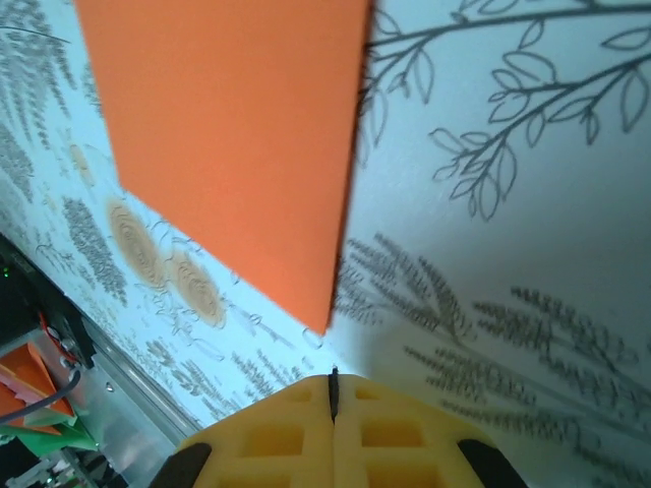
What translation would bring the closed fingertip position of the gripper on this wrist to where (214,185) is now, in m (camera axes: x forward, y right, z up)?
(0.010, -0.031, 0.051)

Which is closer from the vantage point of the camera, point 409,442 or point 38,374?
point 409,442

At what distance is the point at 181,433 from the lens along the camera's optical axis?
0.843 feet

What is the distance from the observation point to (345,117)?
68mm

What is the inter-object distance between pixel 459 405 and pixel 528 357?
0.073ft

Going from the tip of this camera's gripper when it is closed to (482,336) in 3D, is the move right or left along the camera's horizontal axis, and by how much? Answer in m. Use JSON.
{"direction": "right", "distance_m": 0.026}

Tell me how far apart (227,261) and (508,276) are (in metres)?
0.078

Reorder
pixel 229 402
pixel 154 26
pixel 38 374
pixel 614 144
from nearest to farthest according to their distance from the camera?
pixel 614 144 < pixel 154 26 < pixel 229 402 < pixel 38 374

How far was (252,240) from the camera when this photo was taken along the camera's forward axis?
0.102m

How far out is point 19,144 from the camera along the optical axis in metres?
0.208

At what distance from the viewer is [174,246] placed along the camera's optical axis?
5.42 inches

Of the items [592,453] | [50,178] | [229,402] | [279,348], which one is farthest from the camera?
[50,178]

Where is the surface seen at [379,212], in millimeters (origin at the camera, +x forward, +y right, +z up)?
(73, 9, 6)

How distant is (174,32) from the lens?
8.7 cm

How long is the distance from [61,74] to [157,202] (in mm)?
58

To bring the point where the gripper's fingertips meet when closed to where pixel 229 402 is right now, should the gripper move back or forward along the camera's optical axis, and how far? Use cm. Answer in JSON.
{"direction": "forward", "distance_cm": 7.8}

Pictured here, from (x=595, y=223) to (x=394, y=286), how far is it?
1.45 inches

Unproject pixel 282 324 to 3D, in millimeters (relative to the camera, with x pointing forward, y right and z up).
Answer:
(113, -13, -23)

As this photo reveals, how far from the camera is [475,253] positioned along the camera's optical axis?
64 millimetres

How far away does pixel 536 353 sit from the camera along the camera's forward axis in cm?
6.5

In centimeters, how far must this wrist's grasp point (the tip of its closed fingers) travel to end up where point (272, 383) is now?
4.8

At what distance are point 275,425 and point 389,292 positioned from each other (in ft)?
0.108

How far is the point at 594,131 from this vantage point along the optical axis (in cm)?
4.7

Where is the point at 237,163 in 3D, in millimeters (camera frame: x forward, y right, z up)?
(93, -21, 19)

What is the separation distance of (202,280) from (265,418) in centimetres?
7.3

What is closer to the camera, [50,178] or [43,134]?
[43,134]
